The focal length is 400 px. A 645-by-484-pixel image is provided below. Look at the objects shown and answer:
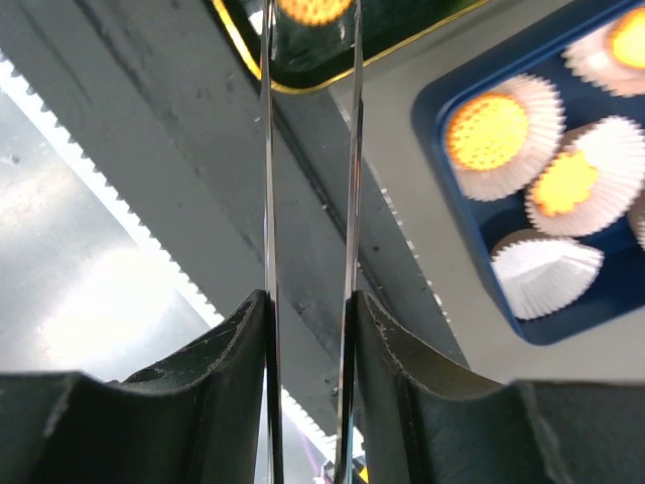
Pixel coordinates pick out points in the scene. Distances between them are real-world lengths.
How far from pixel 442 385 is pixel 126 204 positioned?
25.5cm

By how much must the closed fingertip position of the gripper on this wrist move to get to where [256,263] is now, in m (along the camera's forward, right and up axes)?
(0.142, -0.045, 0.007)

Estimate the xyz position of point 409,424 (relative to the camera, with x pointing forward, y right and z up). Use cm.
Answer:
(6.3, 1.4, -2.9)

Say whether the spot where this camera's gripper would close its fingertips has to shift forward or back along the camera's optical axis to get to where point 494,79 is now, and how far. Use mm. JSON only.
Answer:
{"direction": "forward", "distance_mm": 42}

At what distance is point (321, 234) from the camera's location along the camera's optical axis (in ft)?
0.939

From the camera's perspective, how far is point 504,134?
0.245 metres

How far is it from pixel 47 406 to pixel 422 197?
26.6 cm

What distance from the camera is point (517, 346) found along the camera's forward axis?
0.345 metres

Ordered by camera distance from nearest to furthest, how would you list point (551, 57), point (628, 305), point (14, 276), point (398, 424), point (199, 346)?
point (398, 424) → point (199, 346) → point (551, 57) → point (628, 305) → point (14, 276)

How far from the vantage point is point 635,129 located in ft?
0.764

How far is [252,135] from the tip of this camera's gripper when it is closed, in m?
0.142

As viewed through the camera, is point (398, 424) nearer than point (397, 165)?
Yes

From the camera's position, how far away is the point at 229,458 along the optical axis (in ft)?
0.253

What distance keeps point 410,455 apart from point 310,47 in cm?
22.1

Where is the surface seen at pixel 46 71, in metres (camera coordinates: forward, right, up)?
(0.225, -0.159, 0.100)

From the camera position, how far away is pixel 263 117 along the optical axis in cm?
24.4

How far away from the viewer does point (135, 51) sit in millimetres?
224

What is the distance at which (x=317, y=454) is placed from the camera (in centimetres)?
40.1

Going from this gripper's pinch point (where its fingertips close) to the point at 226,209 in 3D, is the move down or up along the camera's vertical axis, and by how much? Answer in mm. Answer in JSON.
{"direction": "up", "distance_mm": 45}

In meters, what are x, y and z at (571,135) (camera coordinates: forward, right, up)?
(0.246, 0.157, 0.069)

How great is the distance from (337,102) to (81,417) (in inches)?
9.40

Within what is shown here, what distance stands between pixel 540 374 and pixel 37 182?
43.4cm

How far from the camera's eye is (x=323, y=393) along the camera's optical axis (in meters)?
0.355

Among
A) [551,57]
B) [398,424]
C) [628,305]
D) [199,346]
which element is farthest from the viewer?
[628,305]

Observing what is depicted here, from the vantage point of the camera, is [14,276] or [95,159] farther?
[14,276]

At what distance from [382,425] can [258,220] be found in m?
0.205
